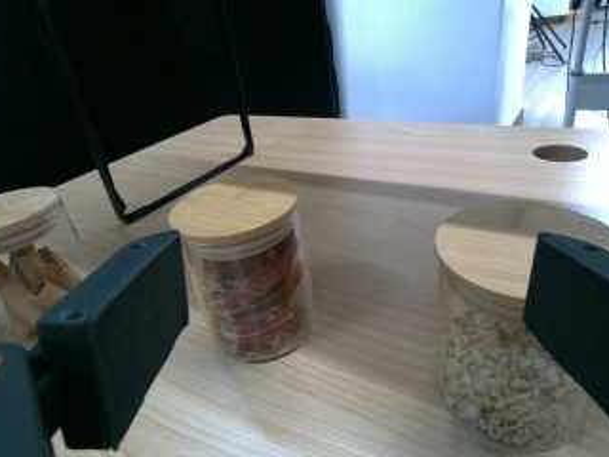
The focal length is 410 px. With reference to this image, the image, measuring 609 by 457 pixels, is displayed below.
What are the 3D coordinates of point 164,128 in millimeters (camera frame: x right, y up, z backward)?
(-503, 360, -1503)

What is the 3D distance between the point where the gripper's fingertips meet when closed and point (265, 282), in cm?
10.6

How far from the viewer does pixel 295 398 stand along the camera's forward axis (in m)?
0.207

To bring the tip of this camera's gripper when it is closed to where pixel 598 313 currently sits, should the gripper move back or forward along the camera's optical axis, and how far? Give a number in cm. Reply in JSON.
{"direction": "back", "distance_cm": 3.8}

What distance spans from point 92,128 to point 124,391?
0.351 m

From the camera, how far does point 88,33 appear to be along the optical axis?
4.054 ft

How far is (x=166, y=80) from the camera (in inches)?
58.10

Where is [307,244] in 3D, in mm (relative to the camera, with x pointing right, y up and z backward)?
(3, -13, -332)

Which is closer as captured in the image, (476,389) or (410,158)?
(476,389)

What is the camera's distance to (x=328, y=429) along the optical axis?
0.190m

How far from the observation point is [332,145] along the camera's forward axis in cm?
53.0

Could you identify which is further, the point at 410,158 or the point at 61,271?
the point at 410,158

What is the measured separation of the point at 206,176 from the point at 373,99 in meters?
1.572

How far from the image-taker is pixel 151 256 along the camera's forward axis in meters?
0.083

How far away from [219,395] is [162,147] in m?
0.499

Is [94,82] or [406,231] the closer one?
[406,231]

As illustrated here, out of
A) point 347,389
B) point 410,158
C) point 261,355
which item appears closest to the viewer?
point 347,389

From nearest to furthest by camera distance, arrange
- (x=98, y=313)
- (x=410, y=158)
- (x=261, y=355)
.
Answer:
(x=98, y=313) < (x=261, y=355) < (x=410, y=158)

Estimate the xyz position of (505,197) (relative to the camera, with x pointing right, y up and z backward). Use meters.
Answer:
(0.175, 0.027, -0.353)

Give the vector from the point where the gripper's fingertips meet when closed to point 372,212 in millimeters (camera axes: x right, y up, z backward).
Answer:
(47, 23, -250)

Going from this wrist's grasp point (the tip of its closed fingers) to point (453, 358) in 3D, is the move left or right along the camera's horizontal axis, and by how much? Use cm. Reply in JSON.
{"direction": "right", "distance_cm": 5.1}

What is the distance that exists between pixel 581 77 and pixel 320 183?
63.41 inches

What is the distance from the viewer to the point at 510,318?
13.9 centimetres

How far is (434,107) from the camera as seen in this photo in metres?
1.800

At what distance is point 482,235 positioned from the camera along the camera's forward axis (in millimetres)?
162

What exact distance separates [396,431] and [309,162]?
1.147 feet

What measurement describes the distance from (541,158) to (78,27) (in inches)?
51.50
